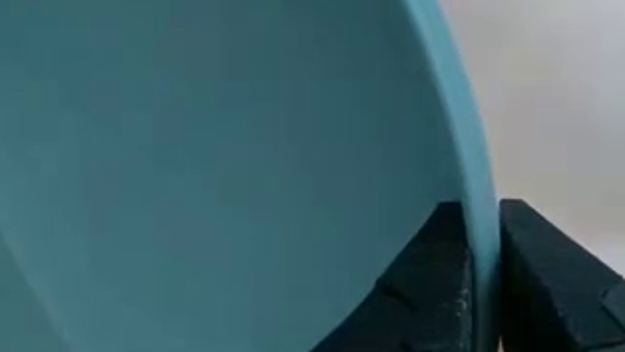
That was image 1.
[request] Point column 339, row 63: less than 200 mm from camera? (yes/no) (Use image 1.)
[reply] yes
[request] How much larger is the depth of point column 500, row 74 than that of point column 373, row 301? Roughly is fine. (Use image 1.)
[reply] approximately 136 mm
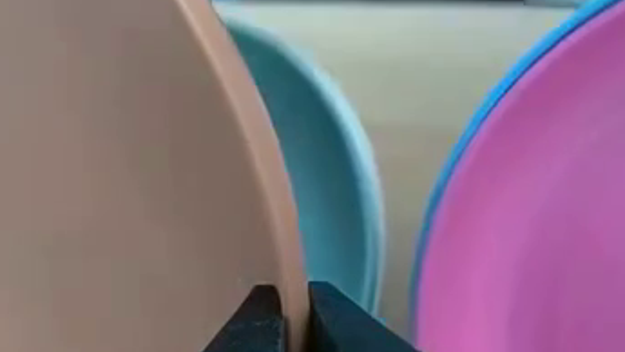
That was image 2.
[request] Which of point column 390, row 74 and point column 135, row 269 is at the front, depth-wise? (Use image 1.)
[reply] point column 390, row 74
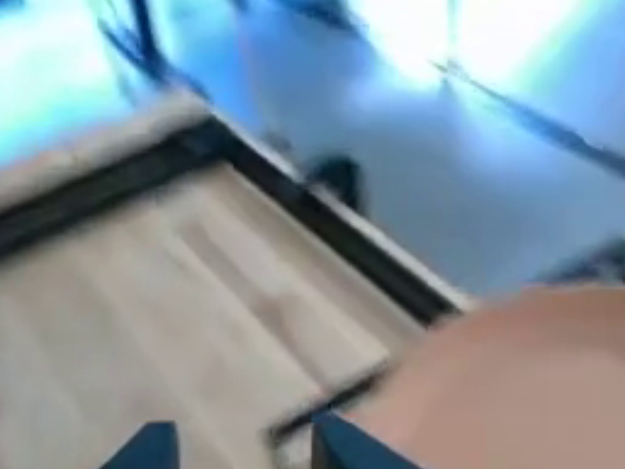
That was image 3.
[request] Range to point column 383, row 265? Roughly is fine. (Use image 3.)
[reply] approximately 652 mm
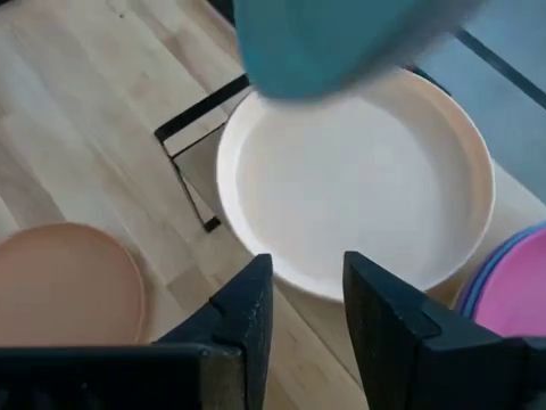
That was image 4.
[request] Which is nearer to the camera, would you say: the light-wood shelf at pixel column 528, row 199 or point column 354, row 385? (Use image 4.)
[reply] the light-wood shelf at pixel column 528, row 199
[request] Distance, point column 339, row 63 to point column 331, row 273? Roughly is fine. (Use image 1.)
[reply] approximately 44 mm
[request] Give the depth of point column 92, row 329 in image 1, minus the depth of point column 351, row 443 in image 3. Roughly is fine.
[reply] 93 mm
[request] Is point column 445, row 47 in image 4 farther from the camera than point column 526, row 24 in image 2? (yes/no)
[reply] yes
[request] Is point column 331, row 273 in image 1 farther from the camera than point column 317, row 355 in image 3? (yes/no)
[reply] no
